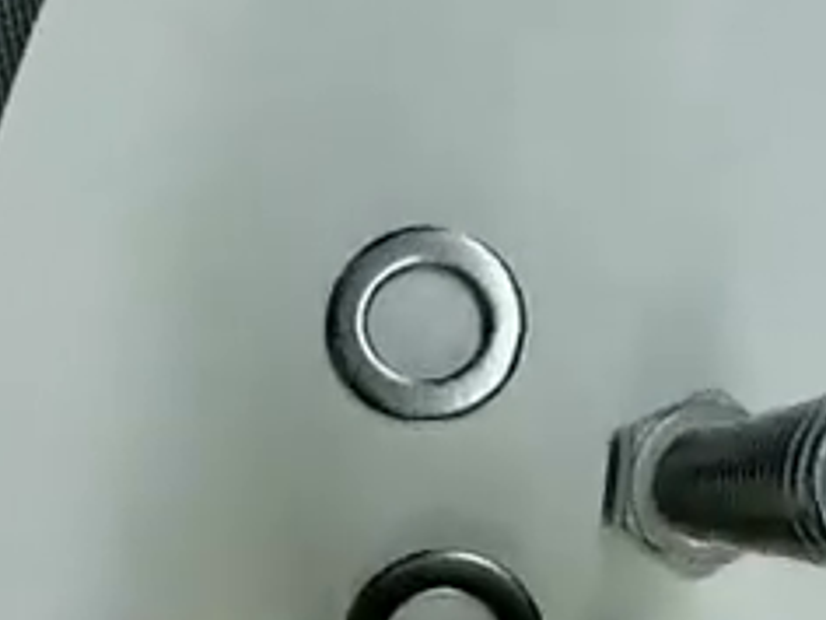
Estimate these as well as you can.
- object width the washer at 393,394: 3.7 centimeters.
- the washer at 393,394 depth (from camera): 13.5 centimeters.
